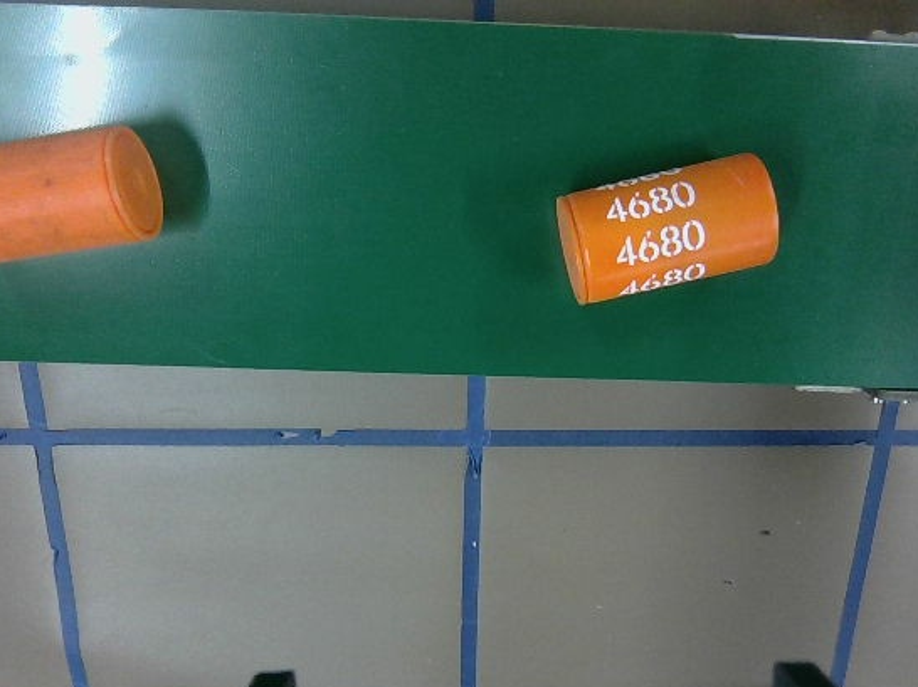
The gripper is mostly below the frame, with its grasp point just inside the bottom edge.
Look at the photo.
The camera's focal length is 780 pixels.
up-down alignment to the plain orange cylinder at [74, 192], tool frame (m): up by 0.122
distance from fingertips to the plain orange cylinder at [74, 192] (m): 0.256
